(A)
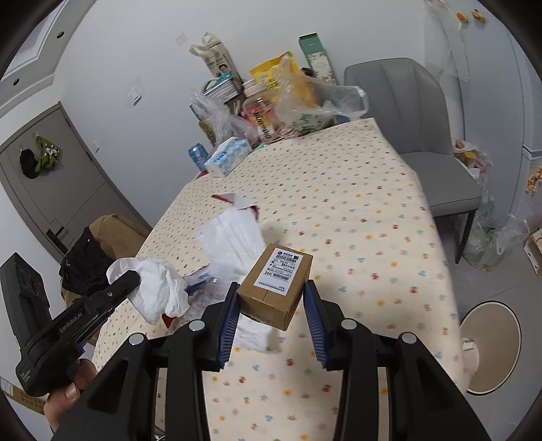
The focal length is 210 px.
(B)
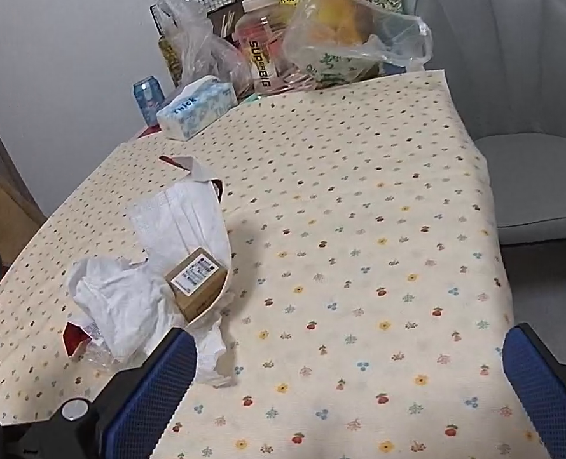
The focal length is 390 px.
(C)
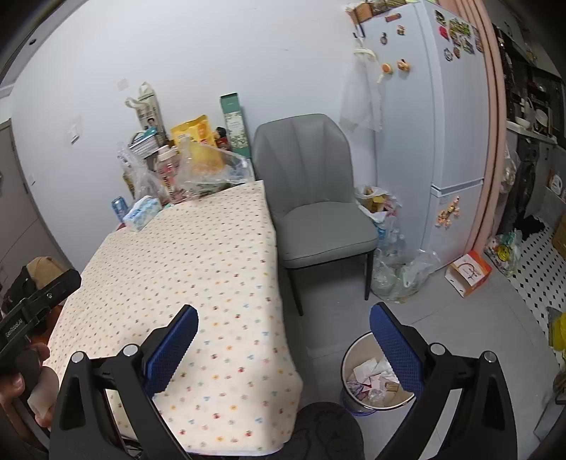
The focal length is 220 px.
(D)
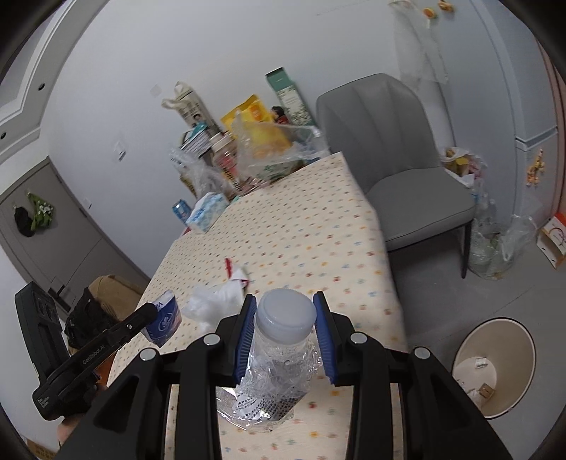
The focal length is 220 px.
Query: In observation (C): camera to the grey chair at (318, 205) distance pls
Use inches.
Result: Around 43.3 in
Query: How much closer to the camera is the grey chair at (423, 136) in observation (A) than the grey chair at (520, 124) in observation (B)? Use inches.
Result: 8.4 in
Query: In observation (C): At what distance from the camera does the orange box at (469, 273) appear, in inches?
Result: Around 35.1 in
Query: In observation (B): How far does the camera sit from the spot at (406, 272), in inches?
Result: Around 11.3 in
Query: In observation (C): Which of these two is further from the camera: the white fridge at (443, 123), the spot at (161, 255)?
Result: The white fridge at (443, 123)
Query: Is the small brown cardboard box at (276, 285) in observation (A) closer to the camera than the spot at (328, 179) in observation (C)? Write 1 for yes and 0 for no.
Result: 1
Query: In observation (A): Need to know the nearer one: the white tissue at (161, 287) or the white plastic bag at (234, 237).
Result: The white tissue
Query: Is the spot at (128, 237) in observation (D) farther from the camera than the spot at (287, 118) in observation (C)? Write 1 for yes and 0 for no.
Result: 1
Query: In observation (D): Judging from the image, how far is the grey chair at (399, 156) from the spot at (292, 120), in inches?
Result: Around 20.1 in
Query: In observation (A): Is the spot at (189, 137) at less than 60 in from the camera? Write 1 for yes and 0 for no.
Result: 1
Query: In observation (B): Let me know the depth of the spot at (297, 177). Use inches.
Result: Around 18.0 in
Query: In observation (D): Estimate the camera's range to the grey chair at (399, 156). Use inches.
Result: Around 32.4 in
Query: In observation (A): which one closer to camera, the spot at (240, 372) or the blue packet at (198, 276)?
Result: The spot at (240, 372)
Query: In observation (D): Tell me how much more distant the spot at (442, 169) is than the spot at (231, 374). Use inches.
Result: Around 25.2 in
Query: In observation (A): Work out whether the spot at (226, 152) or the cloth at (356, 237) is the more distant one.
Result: The spot at (226, 152)
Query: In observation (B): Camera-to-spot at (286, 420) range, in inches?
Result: Around 8.9 in
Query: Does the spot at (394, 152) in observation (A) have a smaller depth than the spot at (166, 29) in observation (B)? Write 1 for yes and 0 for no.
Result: 1
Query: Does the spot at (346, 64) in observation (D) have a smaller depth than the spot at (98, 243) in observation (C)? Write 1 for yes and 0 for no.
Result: 1
